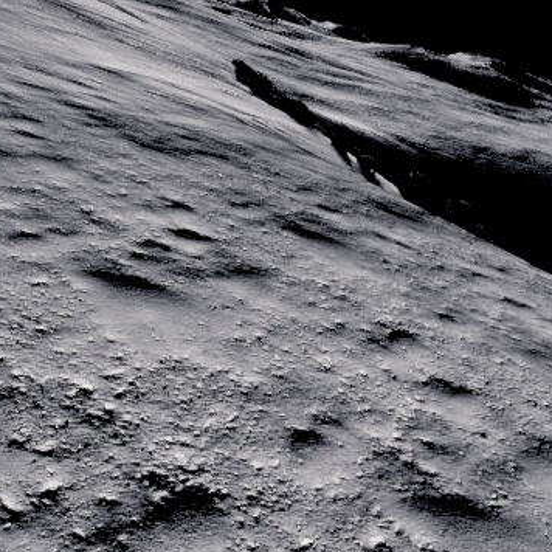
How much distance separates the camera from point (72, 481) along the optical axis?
3110mm

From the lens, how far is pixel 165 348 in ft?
15.6

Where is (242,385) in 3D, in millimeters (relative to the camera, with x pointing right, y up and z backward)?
(-325, -1054, -4605)

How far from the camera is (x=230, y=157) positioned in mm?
12168

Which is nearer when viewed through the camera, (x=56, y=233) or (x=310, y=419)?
(x=310, y=419)

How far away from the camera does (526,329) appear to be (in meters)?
8.10

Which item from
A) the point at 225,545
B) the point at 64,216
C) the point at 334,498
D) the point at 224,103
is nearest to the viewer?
the point at 225,545

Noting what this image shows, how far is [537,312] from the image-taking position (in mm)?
8981

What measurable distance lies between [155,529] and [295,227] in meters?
6.74

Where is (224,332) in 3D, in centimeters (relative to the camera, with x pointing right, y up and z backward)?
(-57, -64, -533)

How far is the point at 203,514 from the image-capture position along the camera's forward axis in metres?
3.18

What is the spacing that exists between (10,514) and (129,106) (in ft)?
41.2

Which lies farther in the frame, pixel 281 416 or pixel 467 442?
pixel 467 442

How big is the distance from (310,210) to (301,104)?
571 inches

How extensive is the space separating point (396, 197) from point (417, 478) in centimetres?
1052

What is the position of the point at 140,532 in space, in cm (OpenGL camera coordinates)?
(-87, -164, -292)

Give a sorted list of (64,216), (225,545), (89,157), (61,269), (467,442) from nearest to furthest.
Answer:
1. (225,545)
2. (467,442)
3. (61,269)
4. (64,216)
5. (89,157)

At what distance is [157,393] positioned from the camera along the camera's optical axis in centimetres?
415

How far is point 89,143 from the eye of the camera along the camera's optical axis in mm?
9856

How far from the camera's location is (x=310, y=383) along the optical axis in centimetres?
496

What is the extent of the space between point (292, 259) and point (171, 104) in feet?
31.9

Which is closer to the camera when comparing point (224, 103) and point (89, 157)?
point (89, 157)

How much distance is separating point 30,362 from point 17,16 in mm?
21849
